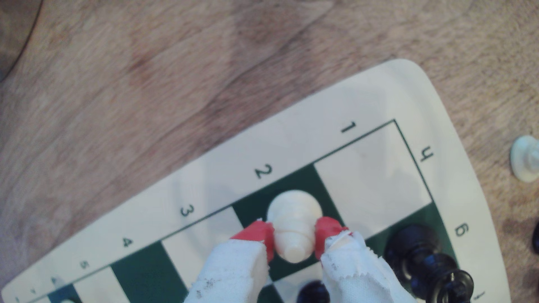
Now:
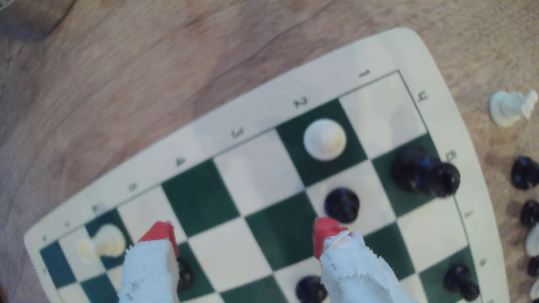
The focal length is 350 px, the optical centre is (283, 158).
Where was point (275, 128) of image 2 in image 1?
[232, 205]
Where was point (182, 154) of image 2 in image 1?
[128, 234]
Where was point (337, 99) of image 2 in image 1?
[311, 165]
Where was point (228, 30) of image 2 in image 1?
[174, 75]
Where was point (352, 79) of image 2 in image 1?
[332, 137]
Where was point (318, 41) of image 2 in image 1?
[286, 86]
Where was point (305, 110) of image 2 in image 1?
[270, 180]
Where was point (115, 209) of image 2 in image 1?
[71, 285]
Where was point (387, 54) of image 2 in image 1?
[380, 99]
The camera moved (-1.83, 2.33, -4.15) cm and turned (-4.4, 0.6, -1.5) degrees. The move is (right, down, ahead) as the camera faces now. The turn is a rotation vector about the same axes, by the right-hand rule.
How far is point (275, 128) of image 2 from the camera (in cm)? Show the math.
Match in image 1: (232, 205)
Lens distortion: small
With the camera's turn undone = (232, 205) rotated by (4.4, -0.6, 1.5) degrees = (228, 177)
Disparity in y = 177 - 128 = 49 px
Pixels from centre = 177 - 158 = 19 px
Depth = (focal length × move down - pixels from centre × move ahead) / disparity = (350 × 2.33 - 19 × (-4.15)) / 49 = (815.5 - (-78.85)) / 49 = 894.35 / 49 = 18.3 cm
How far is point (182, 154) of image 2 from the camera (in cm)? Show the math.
Match in image 1: (128, 234)
Lens distortion: too large to triangulate
Depth by eye ≈ 18.9 cm
